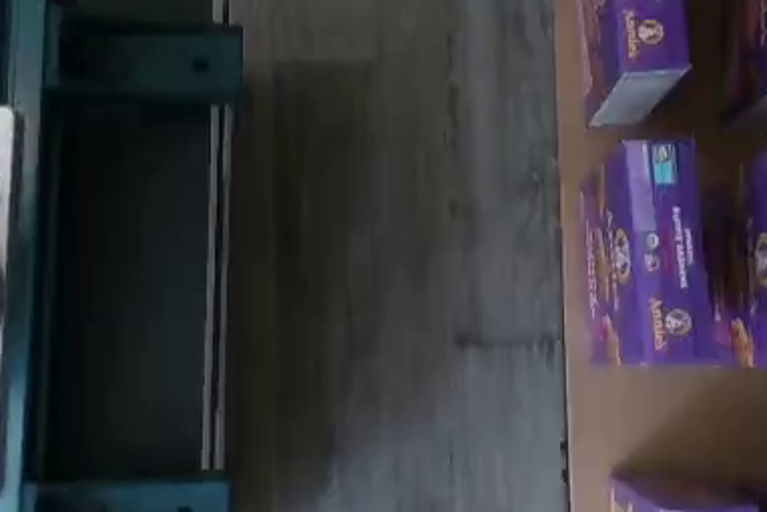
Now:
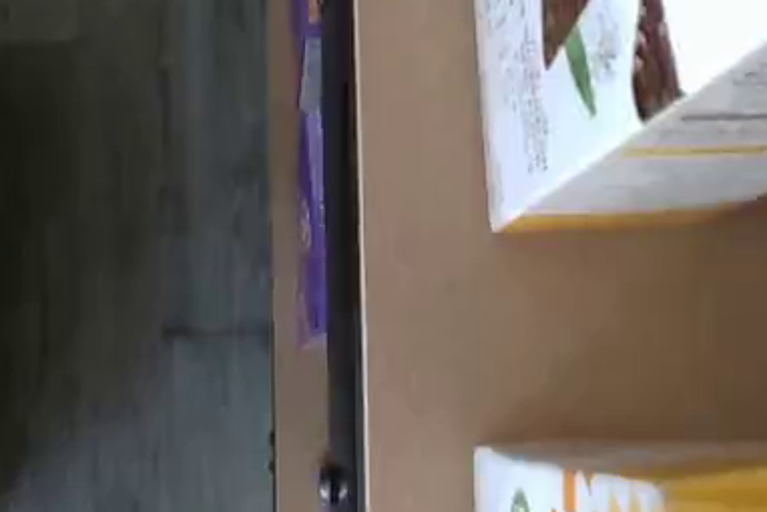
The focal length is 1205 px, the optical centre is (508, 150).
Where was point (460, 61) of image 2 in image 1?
out of view
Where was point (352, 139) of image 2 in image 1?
out of view
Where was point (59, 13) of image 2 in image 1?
[357, 33]
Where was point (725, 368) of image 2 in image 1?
out of view
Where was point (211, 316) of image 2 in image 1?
[500, 326]
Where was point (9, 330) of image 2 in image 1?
[317, 334]
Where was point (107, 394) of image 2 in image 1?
[406, 398]
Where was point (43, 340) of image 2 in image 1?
[348, 345]
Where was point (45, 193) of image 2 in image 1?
[347, 206]
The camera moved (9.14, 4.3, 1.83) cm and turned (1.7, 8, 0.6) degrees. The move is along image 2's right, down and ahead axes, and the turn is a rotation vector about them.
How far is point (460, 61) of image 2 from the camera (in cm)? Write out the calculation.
In image 1: out of view, so can't triangulate
Depth: about 28.6 cm
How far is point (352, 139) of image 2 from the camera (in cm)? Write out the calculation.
In image 1: out of view, so can't triangulate
Depth: about 28.7 cm
